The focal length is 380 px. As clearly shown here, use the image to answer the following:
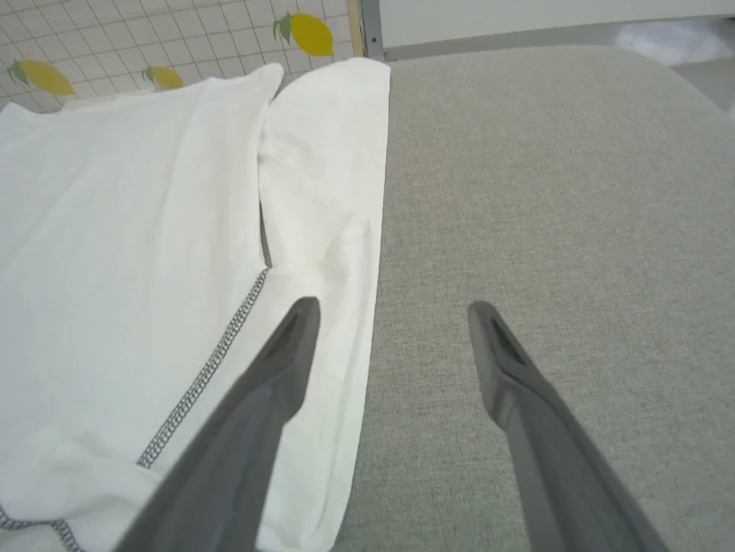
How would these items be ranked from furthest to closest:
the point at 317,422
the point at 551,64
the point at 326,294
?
the point at 551,64 > the point at 326,294 > the point at 317,422

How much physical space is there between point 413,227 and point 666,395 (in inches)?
6.02

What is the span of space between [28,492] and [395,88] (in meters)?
0.36

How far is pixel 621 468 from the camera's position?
0.498ft

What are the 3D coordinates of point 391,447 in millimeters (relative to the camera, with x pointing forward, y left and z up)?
(157, -10, -72)

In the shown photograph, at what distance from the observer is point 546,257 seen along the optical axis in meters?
0.21

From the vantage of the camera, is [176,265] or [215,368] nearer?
[215,368]

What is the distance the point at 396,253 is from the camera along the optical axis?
0.717 feet

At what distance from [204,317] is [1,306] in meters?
0.14

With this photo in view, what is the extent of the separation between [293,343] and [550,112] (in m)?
0.31

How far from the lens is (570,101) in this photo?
308mm

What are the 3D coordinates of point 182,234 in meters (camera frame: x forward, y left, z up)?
(0.242, 0.117, 0.027)

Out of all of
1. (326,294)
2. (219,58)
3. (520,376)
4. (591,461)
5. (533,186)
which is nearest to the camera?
(591,461)

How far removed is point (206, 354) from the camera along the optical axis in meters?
0.19

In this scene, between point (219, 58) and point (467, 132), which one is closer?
point (467, 132)

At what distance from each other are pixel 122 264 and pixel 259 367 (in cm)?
19.8

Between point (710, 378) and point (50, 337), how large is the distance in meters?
0.34

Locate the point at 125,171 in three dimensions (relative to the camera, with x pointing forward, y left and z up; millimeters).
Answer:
(293, 187, 81)

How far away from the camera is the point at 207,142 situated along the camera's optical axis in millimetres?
304

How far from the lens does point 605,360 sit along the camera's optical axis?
179 mm

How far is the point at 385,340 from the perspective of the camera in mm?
186

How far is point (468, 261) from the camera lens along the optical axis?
0.703ft

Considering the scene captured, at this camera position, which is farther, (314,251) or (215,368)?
(314,251)
